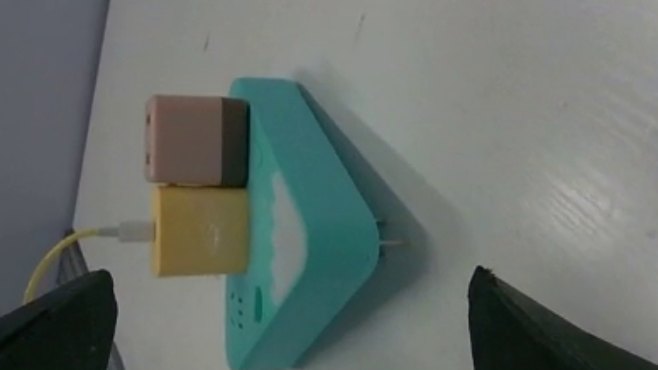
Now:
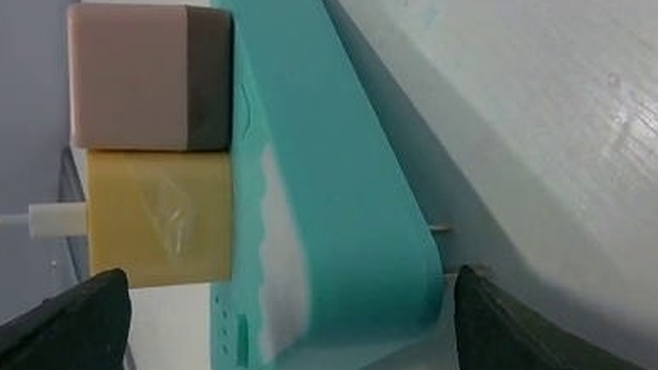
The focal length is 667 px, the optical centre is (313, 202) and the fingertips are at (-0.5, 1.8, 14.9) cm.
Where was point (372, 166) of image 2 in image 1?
[338, 181]
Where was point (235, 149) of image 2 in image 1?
[251, 182]
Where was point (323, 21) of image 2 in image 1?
[304, 106]
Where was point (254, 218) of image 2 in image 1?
[267, 218]
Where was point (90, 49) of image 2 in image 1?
[165, 121]
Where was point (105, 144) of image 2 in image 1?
[171, 181]
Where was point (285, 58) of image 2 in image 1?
[282, 126]
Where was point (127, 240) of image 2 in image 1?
[182, 244]
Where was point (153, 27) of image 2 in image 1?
[202, 109]
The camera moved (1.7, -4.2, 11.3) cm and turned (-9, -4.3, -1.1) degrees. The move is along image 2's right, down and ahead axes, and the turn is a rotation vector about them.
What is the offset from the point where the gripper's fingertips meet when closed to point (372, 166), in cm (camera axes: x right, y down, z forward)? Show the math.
Same point in image 1: (338, 181)
Lens distortion: small
Corrected for the turn = (338, 181) rotated by (9, 4.3, 1.1) degrees = (391, 75)
Shift in y = 75 - 166 = -91 px
Pixels from centre = 75 - 202 = -127 px
Depth = (focal length · move down - pixels from centre · move ahead) / shift = (667 · (-4.2) - (-127) · 11.3) / (-91) = (-2801.4 - (-1435.1)) / (-91) = -1366.3 / (-91) = 15.0 cm
Right of the camera = (x - centre x) · depth / focal length = (372 - 313) · 15.0 / 667 = 1.3 cm
Down from the camera = (y - centre y) · depth / focal length = (166 - 202) · 15.0 / 667 = -0.8 cm
Offset = (right, down, depth) - fingertips = (1.3, -0.8, 15.0) - (-0.5, 1.8, 14.9) = (1.8, -2.6, 0.1) cm
If I closed now, would that point be between the fingertips? no
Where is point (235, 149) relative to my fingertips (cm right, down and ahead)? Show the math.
Same point in image 1: (251, 182)
Lens distortion: small
Corrected for the turn = (251, 182) rotated by (9, 4.3, 1.1) degrees = (302, 75)
Shift in y = 75 - 149 = -74 px
Pixels from centre = 75 - 202 = -127 px
Depth = (focal length · move down - pixels from centre · move ahead) / shift = (667 · (-4.2) - (-127) · 11.3) / (-74) = (-2801.4 - (-1435.1)) / (-74) = -1366.3 / (-74) = 18.5 cm
Right of the camera = (x - centre x) · depth / focal length = (235 - 313) · 18.5 / 667 = -2.2 cm
Down from the camera = (y - centre y) · depth / focal length = (149 - 202) · 18.5 / 667 = -1.5 cm
Offset = (right, down, depth) - fingertips = (-2.2, -1.5, 18.5) - (-0.5, 1.8, 14.9) = (-1.7, -3.3, 3.6) cm
If I closed now, would that point be between the fingertips? no
